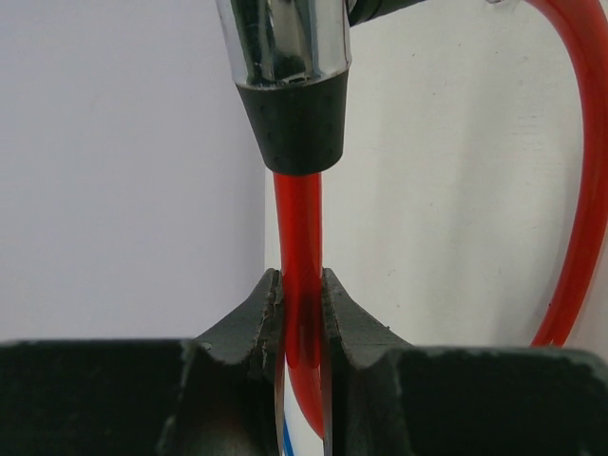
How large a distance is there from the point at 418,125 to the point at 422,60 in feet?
0.150

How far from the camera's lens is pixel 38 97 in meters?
0.446

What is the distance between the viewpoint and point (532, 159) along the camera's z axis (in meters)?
0.200

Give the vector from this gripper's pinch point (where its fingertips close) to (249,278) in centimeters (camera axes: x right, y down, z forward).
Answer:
(-9.0, 5.9, 46.2)

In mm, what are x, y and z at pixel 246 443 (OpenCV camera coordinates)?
(-10, 37, 64)

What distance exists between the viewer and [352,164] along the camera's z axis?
35.0 cm

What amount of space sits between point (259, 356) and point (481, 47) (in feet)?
0.772

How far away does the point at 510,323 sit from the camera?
0.218 m

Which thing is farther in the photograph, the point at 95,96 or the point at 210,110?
the point at 210,110

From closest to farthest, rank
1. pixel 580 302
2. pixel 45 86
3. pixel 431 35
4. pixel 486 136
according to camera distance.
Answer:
pixel 580 302, pixel 486 136, pixel 431 35, pixel 45 86

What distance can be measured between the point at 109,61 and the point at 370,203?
0.387 meters

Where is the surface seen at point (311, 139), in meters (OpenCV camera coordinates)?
(0.001, -0.019, 0.077)

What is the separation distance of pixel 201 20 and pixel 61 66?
18.8cm

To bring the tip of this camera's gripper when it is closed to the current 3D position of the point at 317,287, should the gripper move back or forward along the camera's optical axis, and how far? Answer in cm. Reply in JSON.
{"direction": "back", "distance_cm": 3.7}

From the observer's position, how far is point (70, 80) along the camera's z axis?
1.496 feet

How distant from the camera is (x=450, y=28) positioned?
24.2cm

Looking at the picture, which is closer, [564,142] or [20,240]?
[564,142]

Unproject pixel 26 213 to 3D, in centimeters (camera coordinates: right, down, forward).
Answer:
(-35.0, -2.3, 46.3)

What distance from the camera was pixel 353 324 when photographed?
0.289 feet

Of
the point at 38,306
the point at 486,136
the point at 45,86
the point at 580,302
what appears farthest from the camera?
the point at 38,306

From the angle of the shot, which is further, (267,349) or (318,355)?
(318,355)

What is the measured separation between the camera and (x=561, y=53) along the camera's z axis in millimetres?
183

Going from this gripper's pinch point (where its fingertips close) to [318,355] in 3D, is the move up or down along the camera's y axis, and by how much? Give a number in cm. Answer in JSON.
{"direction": "down", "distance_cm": 2.2}

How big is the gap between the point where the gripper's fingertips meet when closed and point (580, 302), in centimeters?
13.8

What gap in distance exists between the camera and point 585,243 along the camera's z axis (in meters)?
0.172

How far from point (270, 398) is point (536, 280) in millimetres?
186

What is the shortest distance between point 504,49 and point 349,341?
8.30 inches
